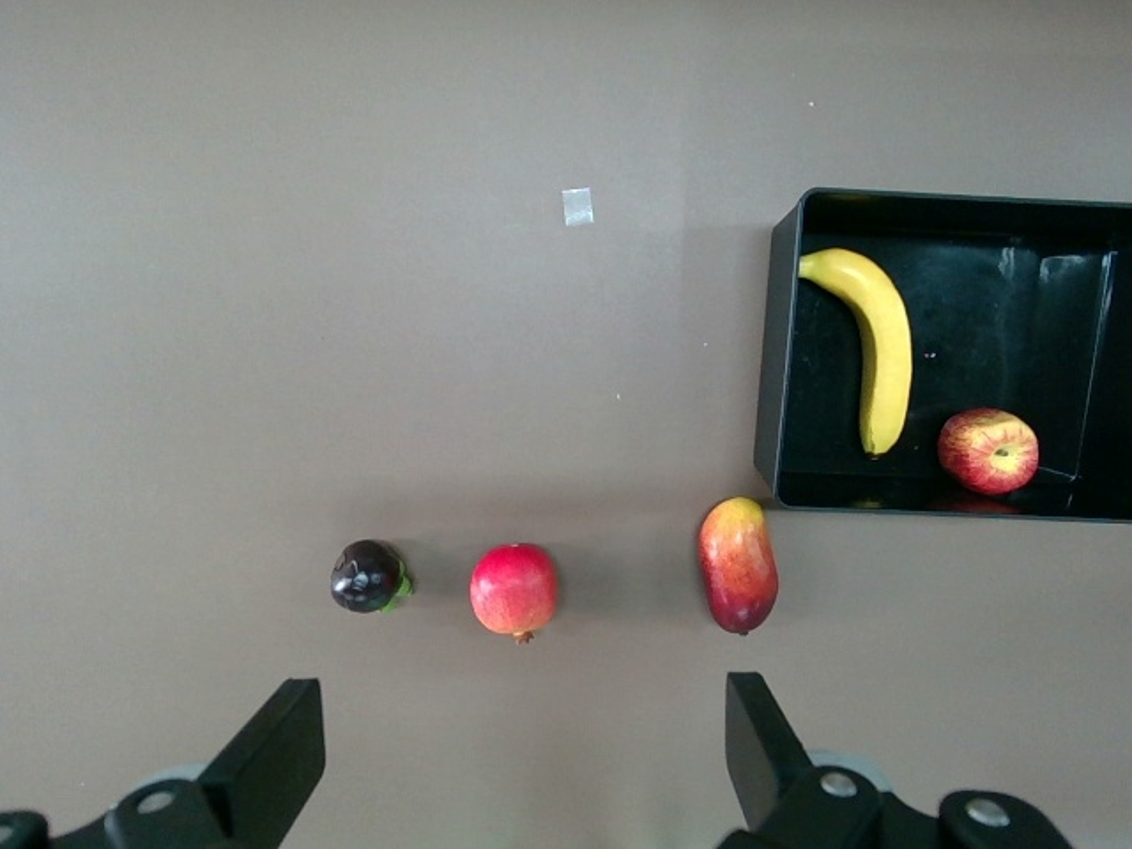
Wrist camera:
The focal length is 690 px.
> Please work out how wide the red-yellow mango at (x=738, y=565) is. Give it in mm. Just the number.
64
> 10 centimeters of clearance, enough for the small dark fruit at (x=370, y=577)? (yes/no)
Yes.
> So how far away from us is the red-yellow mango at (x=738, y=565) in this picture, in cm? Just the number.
59
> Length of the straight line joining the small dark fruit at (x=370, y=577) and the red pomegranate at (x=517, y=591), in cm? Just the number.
13
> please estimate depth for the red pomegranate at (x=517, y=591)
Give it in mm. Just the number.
574
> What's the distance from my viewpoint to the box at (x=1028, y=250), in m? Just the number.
0.60
